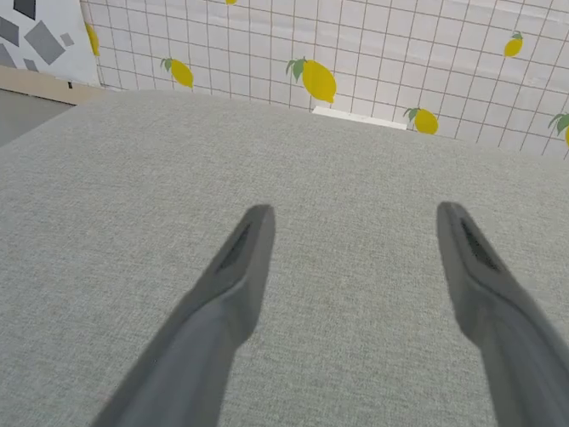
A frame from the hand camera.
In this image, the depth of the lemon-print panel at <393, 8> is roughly 77.1 cm.
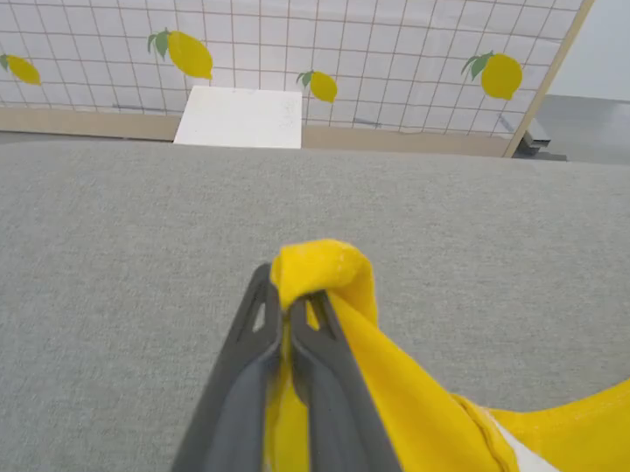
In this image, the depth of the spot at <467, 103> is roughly 87.7 cm.
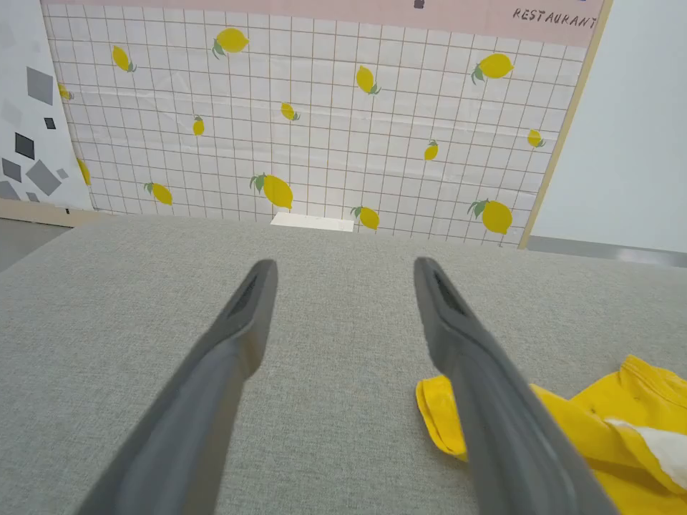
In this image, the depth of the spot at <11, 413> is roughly 19.8 cm.
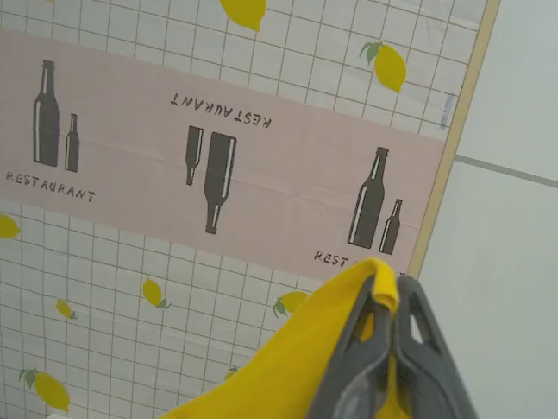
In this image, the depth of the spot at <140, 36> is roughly 78.2 cm.
